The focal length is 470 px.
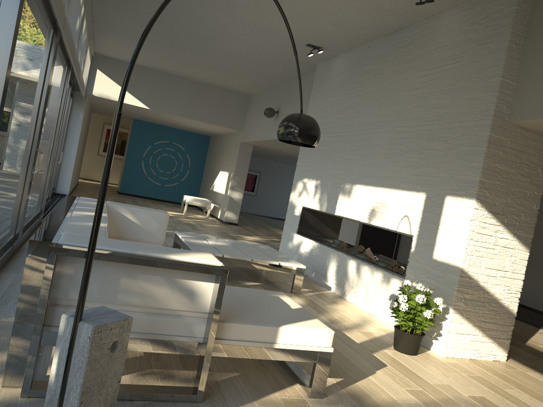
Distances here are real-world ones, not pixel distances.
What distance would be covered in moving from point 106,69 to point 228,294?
8382 mm

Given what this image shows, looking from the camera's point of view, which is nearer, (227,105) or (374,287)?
(374,287)

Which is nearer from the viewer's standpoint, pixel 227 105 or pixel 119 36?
pixel 119 36

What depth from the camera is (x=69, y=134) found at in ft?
32.0

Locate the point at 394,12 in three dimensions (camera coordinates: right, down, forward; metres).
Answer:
(1.25, -1.88, 4.78)

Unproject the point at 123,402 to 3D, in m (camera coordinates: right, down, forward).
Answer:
(-0.65, 0.90, 2.07)

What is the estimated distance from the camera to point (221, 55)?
7.85 m

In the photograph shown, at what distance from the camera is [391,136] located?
498 cm

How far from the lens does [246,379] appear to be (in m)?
2.58

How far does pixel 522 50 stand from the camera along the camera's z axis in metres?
3.76

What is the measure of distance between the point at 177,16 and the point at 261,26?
1.17 metres

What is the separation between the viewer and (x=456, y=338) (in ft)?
12.5

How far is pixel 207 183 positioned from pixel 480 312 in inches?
408

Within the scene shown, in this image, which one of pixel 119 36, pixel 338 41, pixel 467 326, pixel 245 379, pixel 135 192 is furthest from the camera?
pixel 135 192

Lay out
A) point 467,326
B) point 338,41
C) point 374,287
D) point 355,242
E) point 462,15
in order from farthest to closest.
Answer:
point 355,242, point 338,41, point 374,287, point 462,15, point 467,326

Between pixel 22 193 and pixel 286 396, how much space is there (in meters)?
3.17

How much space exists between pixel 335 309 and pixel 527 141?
2.28 m

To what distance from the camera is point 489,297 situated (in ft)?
12.7

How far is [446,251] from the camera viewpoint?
3917mm

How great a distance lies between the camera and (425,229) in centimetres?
420

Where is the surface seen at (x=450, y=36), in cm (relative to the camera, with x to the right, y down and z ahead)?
(166, -150, 437)

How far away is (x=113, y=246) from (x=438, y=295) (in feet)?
9.22

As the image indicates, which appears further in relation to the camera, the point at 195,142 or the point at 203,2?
the point at 195,142
